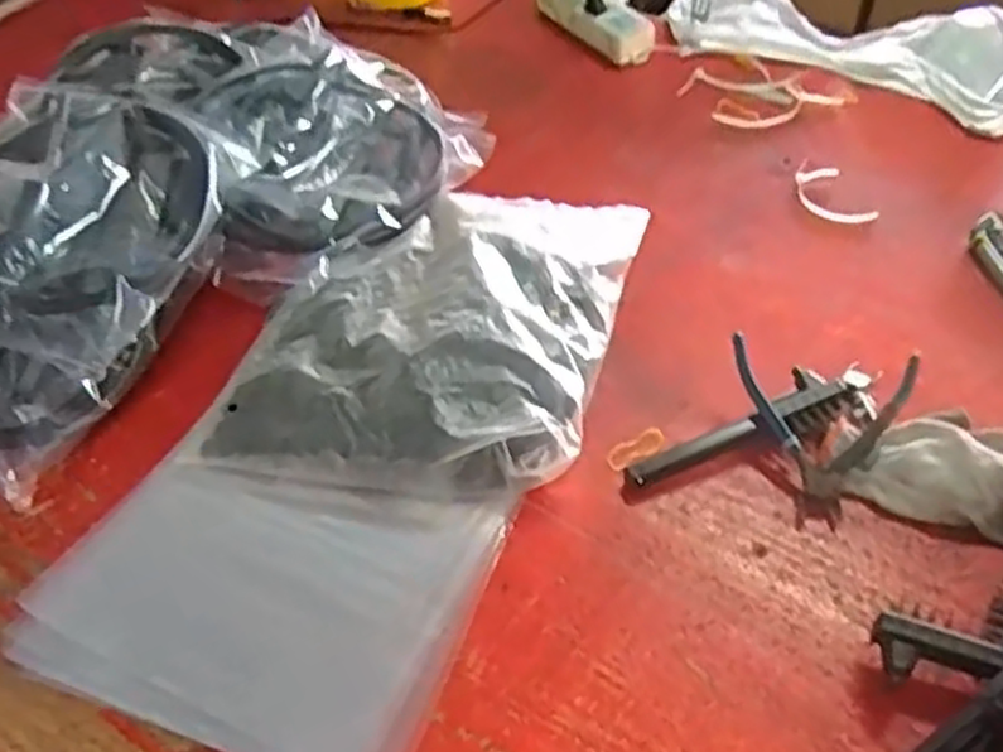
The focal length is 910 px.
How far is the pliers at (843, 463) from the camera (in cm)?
66.2
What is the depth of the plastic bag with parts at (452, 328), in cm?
74.2
